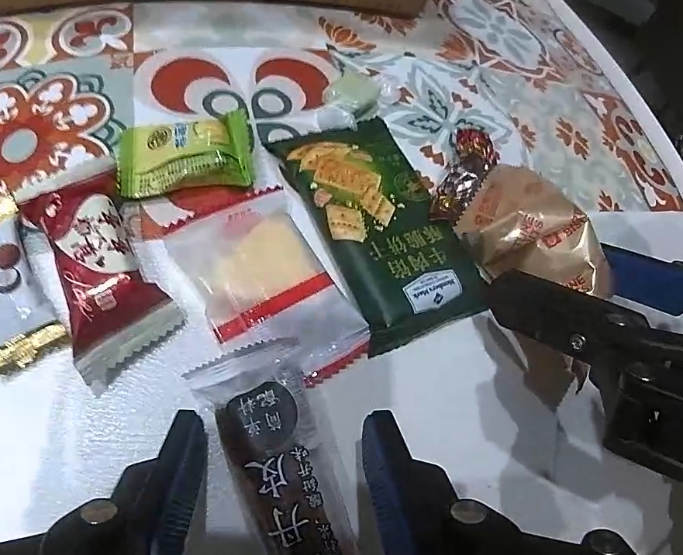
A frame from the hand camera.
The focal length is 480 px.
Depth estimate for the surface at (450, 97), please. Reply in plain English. About 22.6 cm from the camera.
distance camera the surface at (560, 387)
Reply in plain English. I'd say 16.6 cm.
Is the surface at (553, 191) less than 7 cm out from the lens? No.
